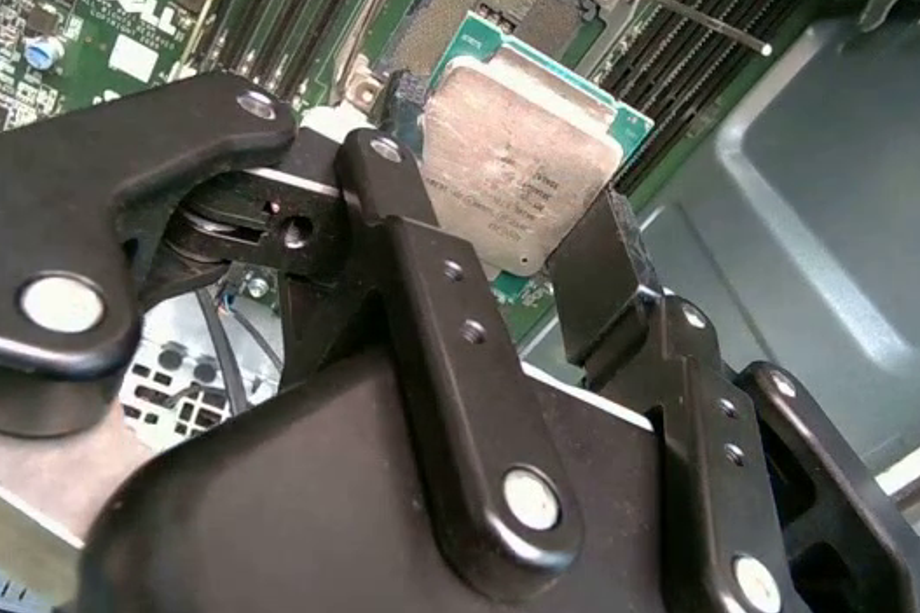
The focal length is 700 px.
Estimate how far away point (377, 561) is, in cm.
6.1
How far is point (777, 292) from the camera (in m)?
0.201
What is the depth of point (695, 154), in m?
0.261
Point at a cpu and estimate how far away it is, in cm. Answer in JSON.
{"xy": [517, 163], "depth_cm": 15.0}
